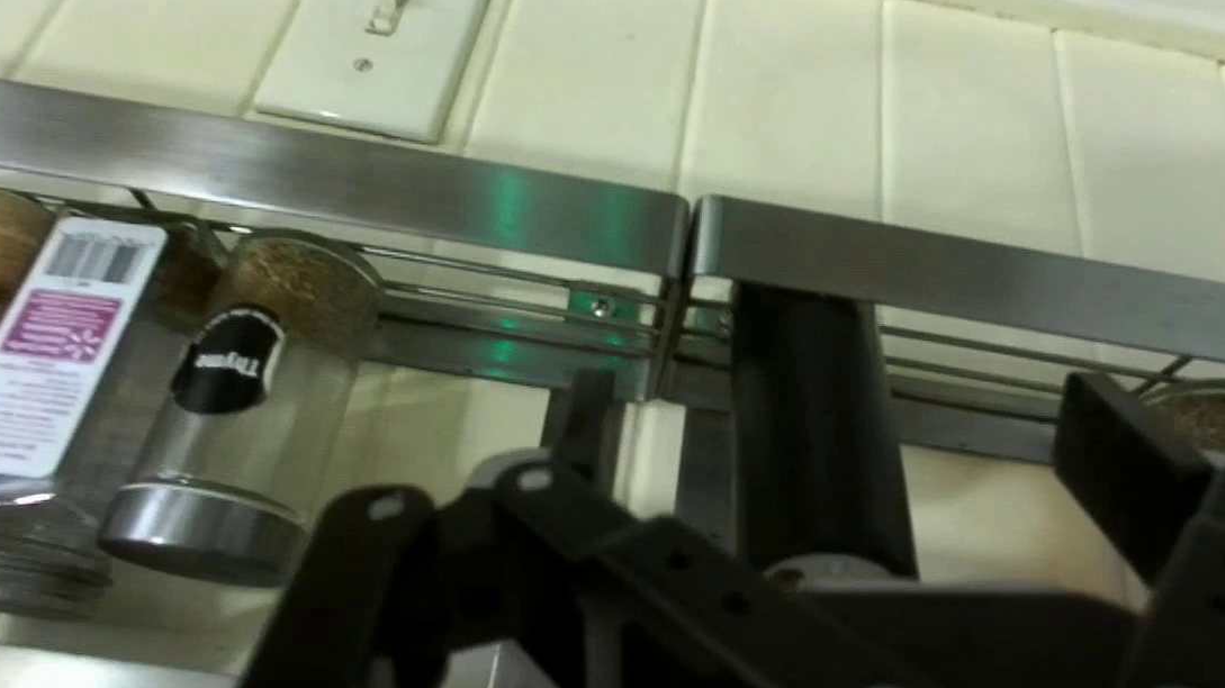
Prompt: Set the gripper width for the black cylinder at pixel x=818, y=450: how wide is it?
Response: Roughly 3.6 centimetres

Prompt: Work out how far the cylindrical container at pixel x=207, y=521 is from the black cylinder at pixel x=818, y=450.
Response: Roughly 14.0 centimetres

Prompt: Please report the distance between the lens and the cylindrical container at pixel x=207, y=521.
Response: Roughly 18.9 centimetres

